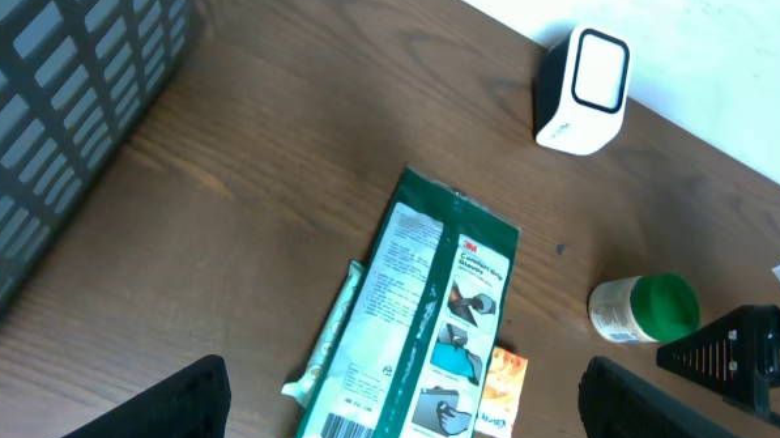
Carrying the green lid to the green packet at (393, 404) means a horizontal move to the left in the frame.
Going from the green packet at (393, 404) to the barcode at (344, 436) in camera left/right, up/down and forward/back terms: 3.6cm to the left, 1.5cm down and 1.9cm back.
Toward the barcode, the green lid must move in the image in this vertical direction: down.
